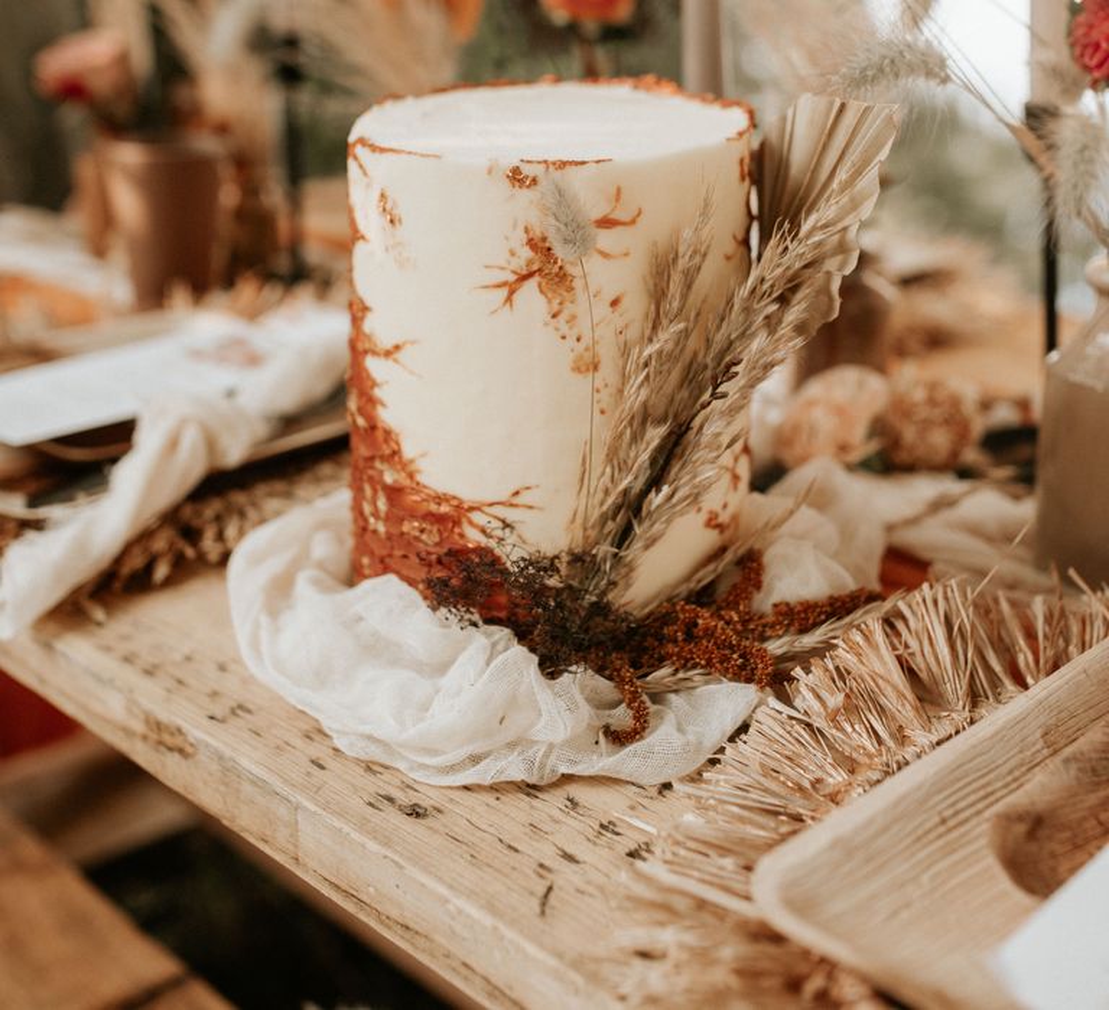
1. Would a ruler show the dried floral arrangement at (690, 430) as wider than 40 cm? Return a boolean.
false
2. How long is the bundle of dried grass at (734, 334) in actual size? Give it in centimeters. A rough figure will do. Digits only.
22
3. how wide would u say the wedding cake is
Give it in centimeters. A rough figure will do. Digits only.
17
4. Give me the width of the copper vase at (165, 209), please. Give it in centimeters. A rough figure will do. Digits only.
8
